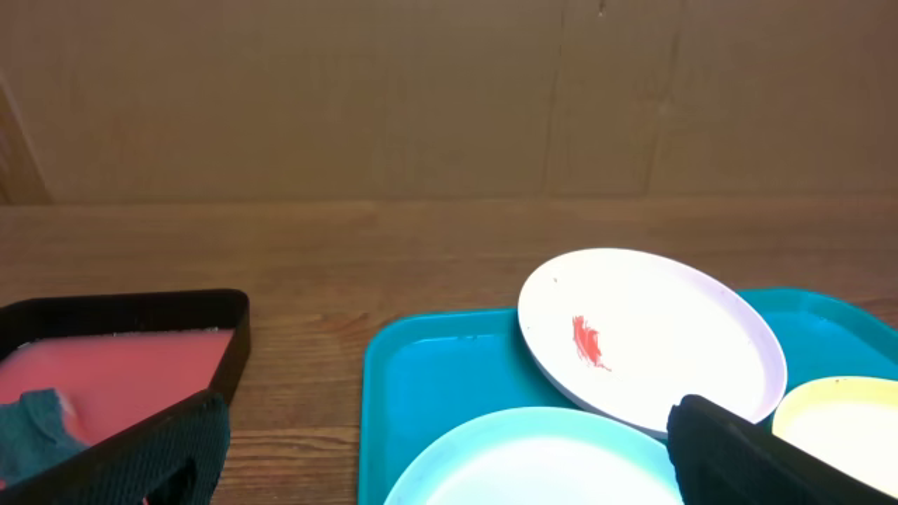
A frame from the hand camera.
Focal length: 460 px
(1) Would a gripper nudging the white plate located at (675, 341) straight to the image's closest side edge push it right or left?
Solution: Right.
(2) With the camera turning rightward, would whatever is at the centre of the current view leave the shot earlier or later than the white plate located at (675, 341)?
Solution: Earlier.
